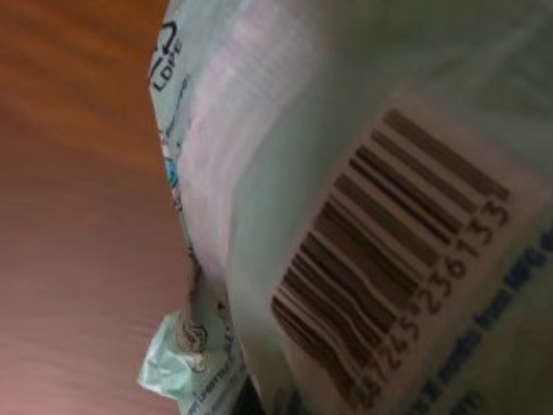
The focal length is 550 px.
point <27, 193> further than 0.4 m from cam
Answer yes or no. no
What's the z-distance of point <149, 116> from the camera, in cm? about 21.8 cm
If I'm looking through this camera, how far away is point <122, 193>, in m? about 0.218 m
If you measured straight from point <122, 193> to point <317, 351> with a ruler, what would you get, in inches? about 6.3 in
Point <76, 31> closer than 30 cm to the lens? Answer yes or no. yes
